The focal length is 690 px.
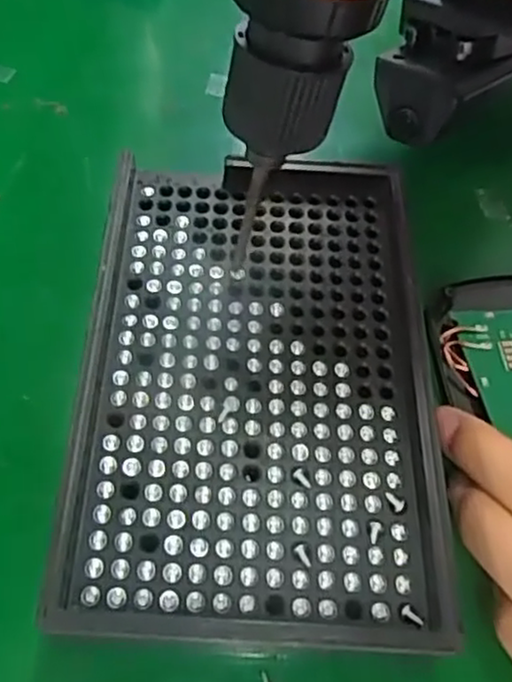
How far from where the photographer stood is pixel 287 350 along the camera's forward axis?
196 mm

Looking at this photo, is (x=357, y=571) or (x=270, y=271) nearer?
(x=357, y=571)

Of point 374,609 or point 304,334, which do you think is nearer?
point 374,609

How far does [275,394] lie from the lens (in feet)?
0.620

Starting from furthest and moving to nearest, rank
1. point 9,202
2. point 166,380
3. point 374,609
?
point 9,202, point 166,380, point 374,609

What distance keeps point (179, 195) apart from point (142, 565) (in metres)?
0.111

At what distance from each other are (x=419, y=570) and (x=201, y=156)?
22.9 cm

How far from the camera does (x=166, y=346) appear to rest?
194 millimetres

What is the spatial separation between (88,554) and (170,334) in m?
0.061

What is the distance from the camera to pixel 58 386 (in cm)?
20.2

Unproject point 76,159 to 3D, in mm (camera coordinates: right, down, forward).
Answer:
(-65, -66, 241)

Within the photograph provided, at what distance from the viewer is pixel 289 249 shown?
211mm

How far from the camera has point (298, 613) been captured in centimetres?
16.5

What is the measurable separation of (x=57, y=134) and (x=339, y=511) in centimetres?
16.5

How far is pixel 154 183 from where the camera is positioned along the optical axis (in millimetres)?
220

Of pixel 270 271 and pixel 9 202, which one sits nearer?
pixel 270 271

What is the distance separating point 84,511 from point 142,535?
0.015m

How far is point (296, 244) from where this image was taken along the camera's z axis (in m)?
0.212

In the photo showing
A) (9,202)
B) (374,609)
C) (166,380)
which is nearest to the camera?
(374,609)

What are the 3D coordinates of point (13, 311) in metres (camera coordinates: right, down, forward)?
(-0.075, -0.010, 0.212)

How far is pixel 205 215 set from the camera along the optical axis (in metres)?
0.215

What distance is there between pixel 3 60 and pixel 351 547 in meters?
0.238

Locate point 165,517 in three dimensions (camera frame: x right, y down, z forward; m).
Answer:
(-0.022, 0.041, 0.173)
